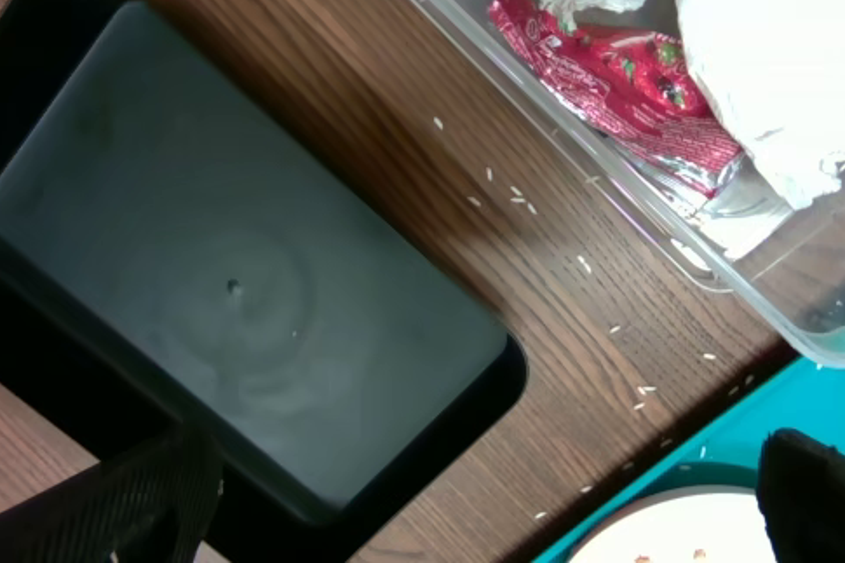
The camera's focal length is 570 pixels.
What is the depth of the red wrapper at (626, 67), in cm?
23.3
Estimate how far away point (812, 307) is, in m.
0.28
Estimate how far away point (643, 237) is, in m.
0.28
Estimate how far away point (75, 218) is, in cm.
28.7
